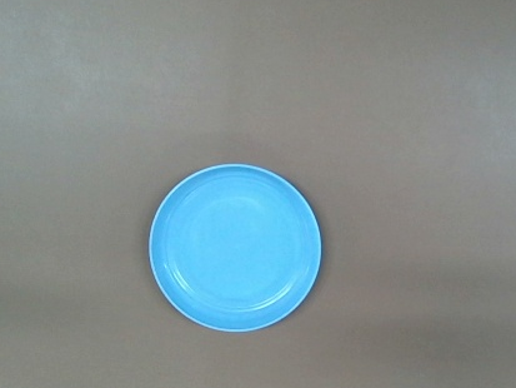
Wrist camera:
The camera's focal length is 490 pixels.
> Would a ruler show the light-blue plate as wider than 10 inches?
Nope.
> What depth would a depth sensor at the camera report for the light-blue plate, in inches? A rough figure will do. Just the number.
23
